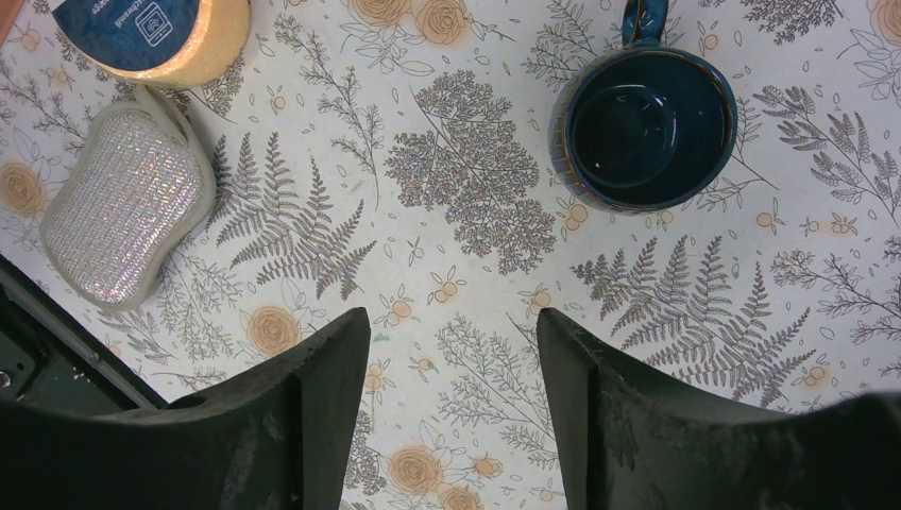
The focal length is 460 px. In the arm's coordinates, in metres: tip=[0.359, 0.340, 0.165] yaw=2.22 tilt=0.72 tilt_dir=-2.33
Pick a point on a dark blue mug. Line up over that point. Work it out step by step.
Dark blue mug: pixel (646, 119)
Spot straight below the gripper: (487, 248)
Gap right in the image ≈ 0.092 m
Gap up in the image ≈ 0.078 m
Image right, in the arm's axes = (cos(yaw), sin(yaw)) = (cos(2.22), sin(2.22)) = (-0.605, 0.797)
Image up, in the arm's axes = (-sin(yaw), cos(yaw)) = (-0.797, -0.605)
Move = gap right × image right + gap up × image up = 0.092 × (-0.605, 0.797) + 0.078 × (-0.797, -0.605) = (-0.118, 0.026) m
Goal = tip + move = (0.359, 0.340) + (-0.118, 0.026) = (0.241, 0.366) m
Distance to move = √((-0.118)² + 0.026²) = 0.121 m
Already lined up (within 0.02 m)? 0.121 ≥ 0.02, so no
